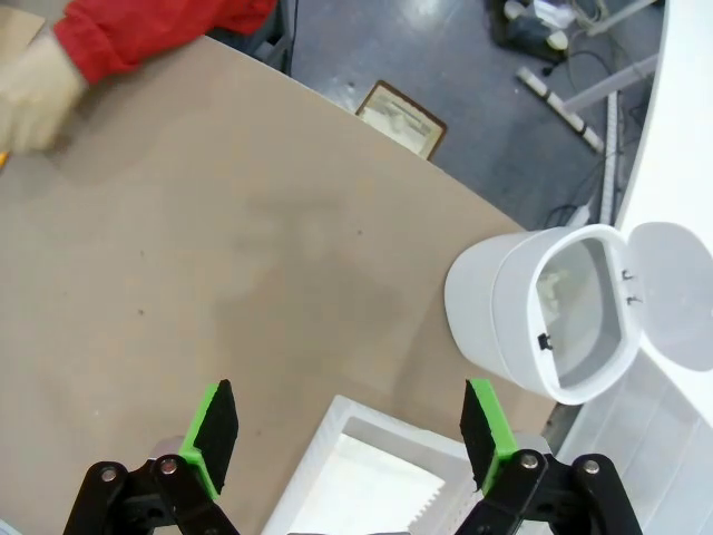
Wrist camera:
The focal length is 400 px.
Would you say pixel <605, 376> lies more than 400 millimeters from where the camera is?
no
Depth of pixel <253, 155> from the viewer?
around 343 millimeters
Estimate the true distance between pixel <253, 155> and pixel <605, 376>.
around 360 millimeters
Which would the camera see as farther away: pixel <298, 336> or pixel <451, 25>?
pixel <451, 25>
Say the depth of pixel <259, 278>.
around 349 millimeters
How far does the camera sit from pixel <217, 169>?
around 337 millimeters
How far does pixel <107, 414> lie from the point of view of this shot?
around 318 millimeters
